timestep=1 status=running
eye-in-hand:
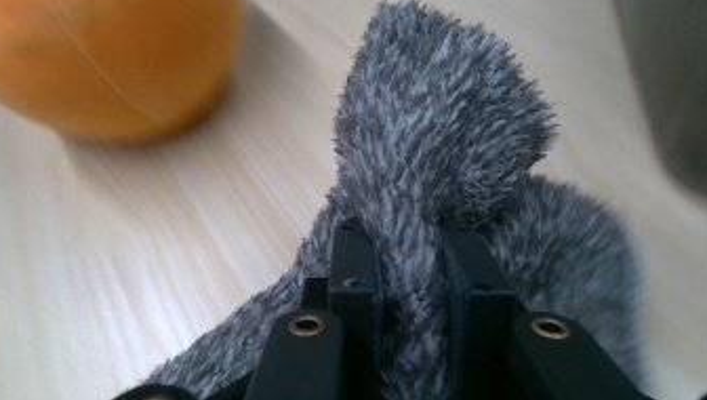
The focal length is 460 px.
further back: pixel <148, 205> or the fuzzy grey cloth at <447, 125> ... pixel <148, 205>
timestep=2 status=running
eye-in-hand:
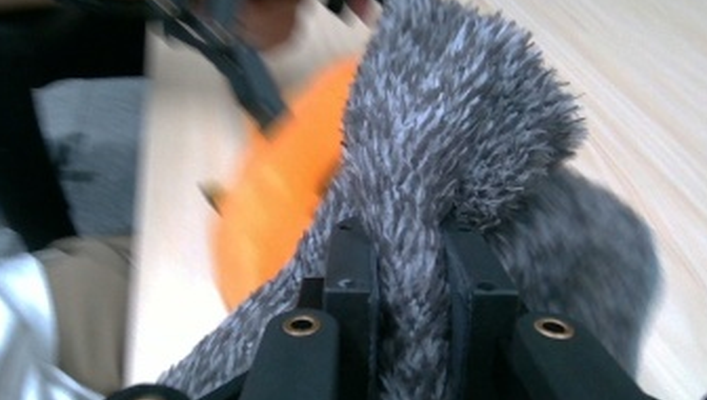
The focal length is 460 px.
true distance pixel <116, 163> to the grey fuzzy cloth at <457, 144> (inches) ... 56
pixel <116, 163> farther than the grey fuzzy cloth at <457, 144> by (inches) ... 48
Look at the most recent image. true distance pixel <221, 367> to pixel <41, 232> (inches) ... 19
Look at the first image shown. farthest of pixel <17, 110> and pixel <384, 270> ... pixel <17, 110>
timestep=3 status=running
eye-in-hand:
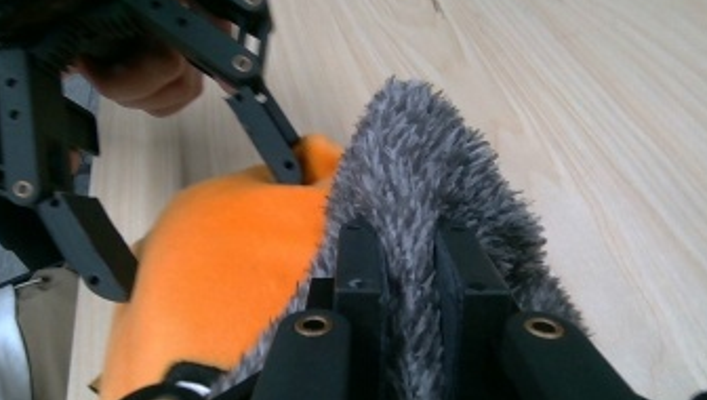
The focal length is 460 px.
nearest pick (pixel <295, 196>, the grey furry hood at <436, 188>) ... grey furry hood at <436, 188>
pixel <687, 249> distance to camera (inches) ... 8
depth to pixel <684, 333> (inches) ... 7
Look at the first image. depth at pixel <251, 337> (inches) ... 4
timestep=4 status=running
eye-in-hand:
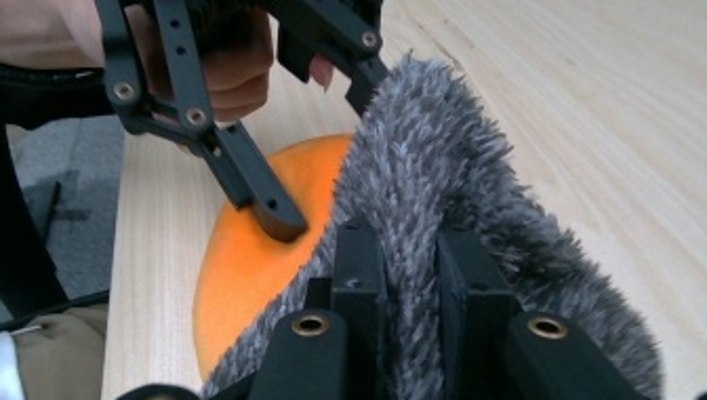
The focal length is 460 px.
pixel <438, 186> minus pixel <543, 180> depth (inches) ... -7
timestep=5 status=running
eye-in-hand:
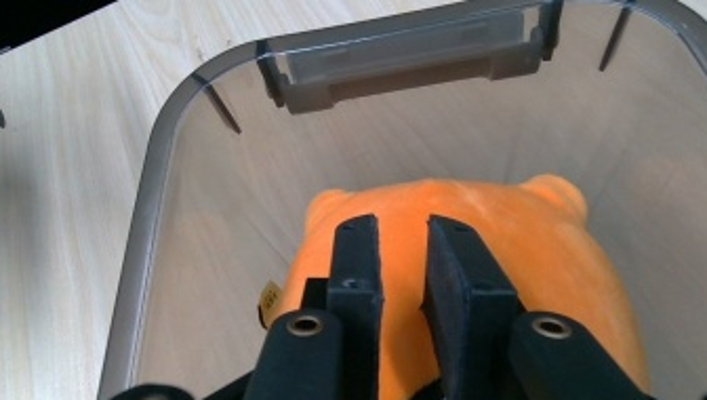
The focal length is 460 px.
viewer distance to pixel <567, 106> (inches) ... 7
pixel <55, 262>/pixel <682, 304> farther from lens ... pixel <55, 262>
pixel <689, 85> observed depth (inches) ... 5
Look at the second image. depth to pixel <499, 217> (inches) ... 4
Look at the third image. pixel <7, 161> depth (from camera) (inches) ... 6
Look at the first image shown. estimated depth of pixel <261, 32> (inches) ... 11
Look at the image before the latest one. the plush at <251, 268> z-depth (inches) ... 5
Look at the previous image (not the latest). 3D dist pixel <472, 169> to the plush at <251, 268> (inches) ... 3
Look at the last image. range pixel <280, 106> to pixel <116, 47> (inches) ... 11
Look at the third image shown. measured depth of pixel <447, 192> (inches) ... 4
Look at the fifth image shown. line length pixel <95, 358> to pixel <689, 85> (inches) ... 11
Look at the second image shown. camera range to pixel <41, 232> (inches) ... 19
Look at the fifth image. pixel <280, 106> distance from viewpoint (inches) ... 7
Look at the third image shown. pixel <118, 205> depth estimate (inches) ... 11
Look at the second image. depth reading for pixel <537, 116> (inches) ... 4
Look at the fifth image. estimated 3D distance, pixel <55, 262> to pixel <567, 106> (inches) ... 12
